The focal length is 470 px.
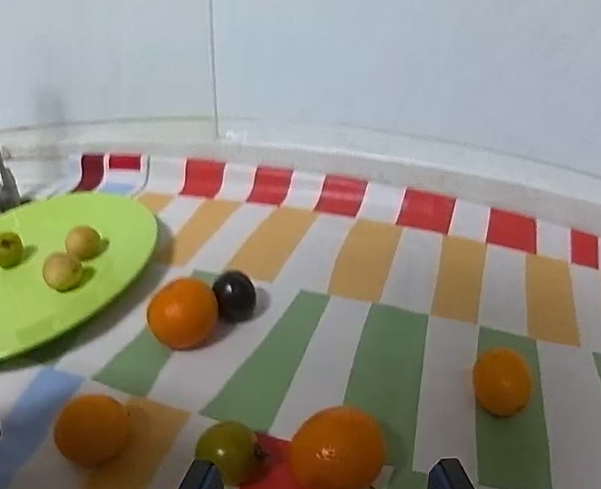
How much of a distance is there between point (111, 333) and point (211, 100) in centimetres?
25.4

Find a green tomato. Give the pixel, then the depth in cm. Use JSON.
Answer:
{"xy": [230, 451], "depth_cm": 17.8}

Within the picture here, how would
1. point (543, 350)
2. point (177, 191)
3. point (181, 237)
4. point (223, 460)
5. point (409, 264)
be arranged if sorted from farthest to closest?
point (177, 191), point (181, 237), point (409, 264), point (543, 350), point (223, 460)

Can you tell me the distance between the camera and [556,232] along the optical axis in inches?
14.42

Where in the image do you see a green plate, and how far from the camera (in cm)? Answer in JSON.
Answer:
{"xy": [122, 228], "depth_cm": 36.2}

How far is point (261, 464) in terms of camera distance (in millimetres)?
195

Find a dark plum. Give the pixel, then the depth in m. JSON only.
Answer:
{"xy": [234, 294], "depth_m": 0.274}

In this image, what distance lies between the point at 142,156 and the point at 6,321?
0.776 feet

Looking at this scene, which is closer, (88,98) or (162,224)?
(162,224)

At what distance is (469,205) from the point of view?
0.391 meters

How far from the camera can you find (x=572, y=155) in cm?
35.8

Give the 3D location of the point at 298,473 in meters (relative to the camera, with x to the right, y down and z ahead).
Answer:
(-0.001, 0.091, 0.174)

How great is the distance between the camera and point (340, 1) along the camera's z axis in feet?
1.176

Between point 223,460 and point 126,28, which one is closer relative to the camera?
point 223,460

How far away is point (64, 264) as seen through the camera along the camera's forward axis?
0.969 ft

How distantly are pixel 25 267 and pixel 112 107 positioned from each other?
213 millimetres

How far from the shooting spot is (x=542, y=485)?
0.178 meters

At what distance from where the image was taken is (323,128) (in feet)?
1.382

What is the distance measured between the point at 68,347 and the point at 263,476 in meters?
0.153

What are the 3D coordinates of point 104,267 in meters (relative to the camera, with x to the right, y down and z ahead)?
(-0.143, 0.012, 0.327)
